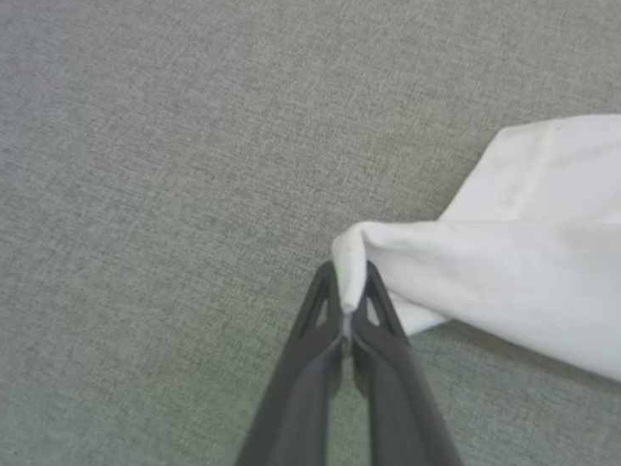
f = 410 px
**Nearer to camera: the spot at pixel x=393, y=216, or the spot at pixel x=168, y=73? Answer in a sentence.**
Comparing the spot at pixel x=393, y=216 with the spot at pixel x=168, y=73, the nearer to the camera is the spot at pixel x=393, y=216.

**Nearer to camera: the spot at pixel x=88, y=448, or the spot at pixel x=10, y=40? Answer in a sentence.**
Comparing the spot at pixel x=88, y=448 with the spot at pixel x=10, y=40, the nearer to the camera is the spot at pixel x=88, y=448.

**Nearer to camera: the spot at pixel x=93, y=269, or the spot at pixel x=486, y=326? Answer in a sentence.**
Comparing the spot at pixel x=93, y=269 with the spot at pixel x=486, y=326, the nearer to the camera is the spot at pixel x=486, y=326.

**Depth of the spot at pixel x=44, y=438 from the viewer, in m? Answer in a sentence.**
From the lens, the spot at pixel x=44, y=438 is about 0.111 metres away.

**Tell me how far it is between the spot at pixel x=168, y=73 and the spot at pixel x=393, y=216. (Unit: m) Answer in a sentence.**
In the real scene, the spot at pixel x=168, y=73 and the spot at pixel x=393, y=216 are separated by 0.104 metres, point to point.

